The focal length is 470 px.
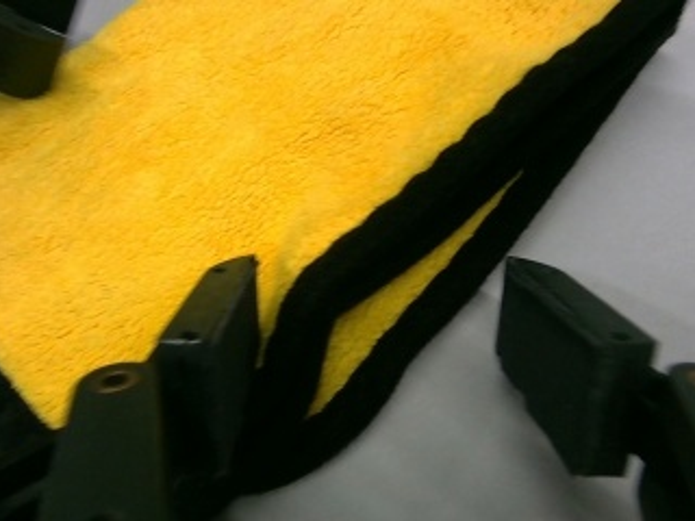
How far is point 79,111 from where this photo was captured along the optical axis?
0.464ft

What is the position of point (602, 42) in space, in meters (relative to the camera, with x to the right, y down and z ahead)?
(0.063, -0.054, 0.116)

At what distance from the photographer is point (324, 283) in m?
0.093

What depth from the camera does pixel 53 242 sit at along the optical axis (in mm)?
118

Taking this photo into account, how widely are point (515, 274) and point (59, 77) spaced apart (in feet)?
0.495

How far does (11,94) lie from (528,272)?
150mm

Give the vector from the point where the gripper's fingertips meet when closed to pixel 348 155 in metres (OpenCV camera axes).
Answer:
(-0.006, -0.032, 0.002)

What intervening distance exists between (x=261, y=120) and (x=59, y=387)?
82 mm

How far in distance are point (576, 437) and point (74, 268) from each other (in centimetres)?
11.0

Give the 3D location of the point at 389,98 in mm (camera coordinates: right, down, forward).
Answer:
(11, -42, 123)

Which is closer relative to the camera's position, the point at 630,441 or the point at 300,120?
the point at 630,441

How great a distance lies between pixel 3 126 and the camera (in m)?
0.142

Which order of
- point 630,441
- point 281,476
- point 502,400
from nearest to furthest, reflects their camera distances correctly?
point 630,441 → point 281,476 → point 502,400

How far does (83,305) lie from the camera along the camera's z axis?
10.4 centimetres

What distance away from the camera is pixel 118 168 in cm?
12.9

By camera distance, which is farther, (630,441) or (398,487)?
(398,487)

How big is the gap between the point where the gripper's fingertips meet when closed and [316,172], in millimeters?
31

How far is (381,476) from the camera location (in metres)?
0.096

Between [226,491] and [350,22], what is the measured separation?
13.6 cm

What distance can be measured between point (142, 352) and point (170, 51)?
4.15 inches

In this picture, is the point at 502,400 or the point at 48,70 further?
the point at 48,70

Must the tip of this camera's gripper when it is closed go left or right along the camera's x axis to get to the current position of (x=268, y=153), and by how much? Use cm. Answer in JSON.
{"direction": "left", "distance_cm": 2.7}

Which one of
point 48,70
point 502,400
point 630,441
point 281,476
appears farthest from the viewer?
point 48,70

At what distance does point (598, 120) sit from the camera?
4.70 inches

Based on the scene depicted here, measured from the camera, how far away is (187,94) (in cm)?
14.1

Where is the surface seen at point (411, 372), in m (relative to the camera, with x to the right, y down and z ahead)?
(0.013, 0.022, 0.094)

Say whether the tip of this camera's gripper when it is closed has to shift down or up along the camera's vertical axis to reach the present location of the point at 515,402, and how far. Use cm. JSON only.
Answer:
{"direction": "down", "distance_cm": 2.6}
